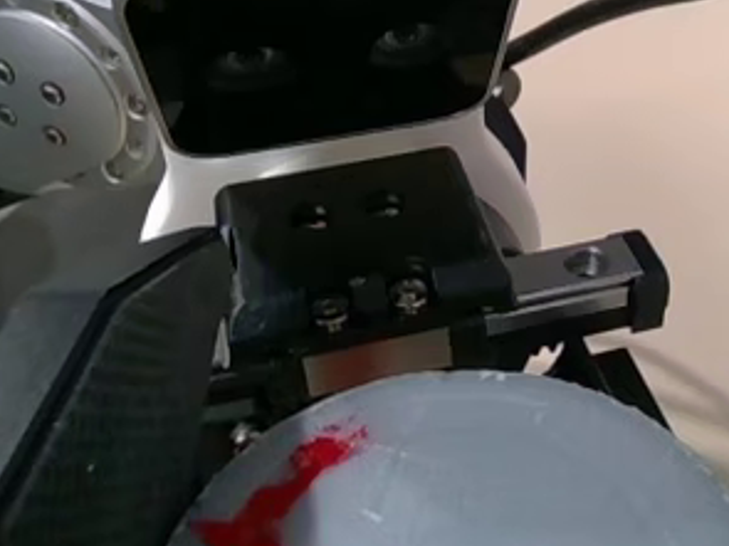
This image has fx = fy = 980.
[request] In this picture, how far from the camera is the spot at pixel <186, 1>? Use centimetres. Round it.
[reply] The spot at pixel <186, 1> has a depth from the camera of 9 centimetres.
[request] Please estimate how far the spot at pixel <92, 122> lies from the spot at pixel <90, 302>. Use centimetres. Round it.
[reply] In the real scene, the spot at pixel <92, 122> and the spot at pixel <90, 302> are separated by 16 centimetres, point to point.
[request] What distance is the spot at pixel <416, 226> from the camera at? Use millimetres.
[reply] The spot at pixel <416, 226> has a depth from the camera of 129 millimetres.
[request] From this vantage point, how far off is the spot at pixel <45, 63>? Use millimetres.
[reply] The camera is separated from the spot at pixel <45, 63> by 218 millimetres.
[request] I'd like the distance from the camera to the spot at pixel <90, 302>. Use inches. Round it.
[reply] The spot at pixel <90, 302> sits 3 inches from the camera.
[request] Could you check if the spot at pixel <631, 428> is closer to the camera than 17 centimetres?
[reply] yes
